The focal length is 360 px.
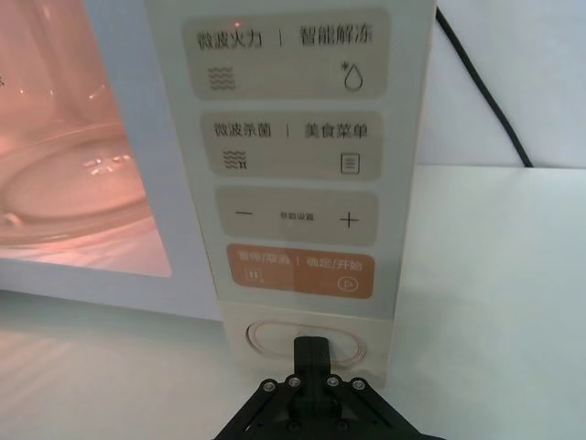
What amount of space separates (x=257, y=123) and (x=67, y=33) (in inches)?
16.86

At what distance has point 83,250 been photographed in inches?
9.16

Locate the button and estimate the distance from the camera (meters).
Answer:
[344, 346], 0.165 meters

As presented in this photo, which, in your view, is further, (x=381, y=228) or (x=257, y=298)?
(x=257, y=298)

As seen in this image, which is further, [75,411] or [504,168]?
[504,168]

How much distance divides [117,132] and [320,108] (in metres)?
0.377

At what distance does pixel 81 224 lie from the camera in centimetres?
25.6

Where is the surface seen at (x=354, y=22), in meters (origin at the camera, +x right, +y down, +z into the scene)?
(0.015, -0.053, 0.093)

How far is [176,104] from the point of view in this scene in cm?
11.6

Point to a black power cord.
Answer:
(481, 86)

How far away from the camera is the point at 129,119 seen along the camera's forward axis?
123 millimetres

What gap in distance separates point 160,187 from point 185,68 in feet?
0.154

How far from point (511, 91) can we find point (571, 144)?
90mm

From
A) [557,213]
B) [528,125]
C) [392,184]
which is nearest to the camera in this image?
[392,184]

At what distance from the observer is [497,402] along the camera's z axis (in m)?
0.186

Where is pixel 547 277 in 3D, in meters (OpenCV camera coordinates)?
(0.182, 0.037, 0.258)

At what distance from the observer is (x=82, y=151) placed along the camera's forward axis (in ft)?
1.206

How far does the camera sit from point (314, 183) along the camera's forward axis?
0.398 ft

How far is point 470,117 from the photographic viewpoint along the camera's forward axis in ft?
1.270
